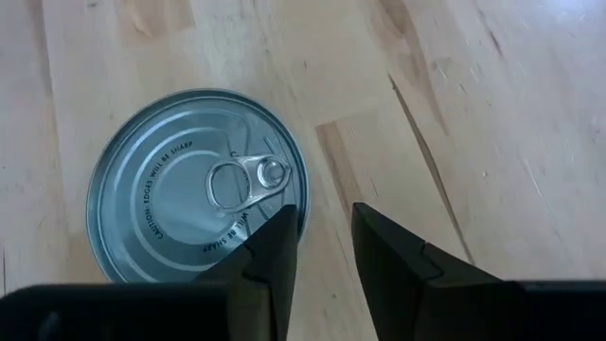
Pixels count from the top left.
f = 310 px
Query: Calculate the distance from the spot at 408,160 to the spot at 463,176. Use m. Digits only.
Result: 0.025
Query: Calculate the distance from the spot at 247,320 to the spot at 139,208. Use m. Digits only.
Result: 0.093
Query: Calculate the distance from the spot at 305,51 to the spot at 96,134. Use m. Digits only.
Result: 0.118
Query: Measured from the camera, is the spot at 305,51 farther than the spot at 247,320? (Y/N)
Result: Y
